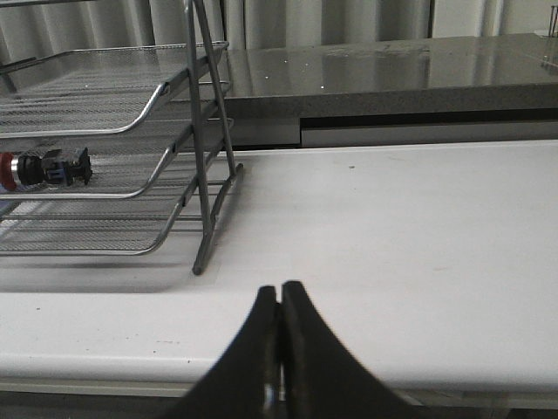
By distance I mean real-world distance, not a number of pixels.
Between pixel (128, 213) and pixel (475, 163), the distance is 0.504 metres.
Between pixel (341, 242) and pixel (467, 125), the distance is 0.374 metres.
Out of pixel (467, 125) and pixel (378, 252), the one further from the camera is pixel (467, 125).
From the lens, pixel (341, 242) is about 0.483 metres away.
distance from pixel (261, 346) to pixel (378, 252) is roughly 0.396 metres
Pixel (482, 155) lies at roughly 0.673 metres from the camera.
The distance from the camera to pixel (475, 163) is 0.648 metres.
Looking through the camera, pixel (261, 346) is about 0.081 metres away.
